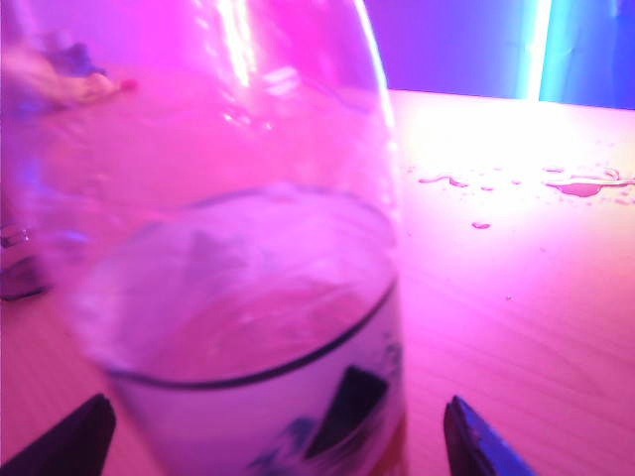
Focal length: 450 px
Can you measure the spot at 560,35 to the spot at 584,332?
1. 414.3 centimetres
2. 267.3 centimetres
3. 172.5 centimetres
3
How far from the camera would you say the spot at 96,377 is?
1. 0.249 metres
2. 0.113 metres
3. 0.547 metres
1
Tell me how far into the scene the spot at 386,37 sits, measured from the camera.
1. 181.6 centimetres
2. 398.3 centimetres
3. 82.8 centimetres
1
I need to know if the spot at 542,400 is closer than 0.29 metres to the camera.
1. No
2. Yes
2
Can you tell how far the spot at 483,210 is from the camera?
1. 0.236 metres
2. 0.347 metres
2
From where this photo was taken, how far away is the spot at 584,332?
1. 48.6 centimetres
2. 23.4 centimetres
2
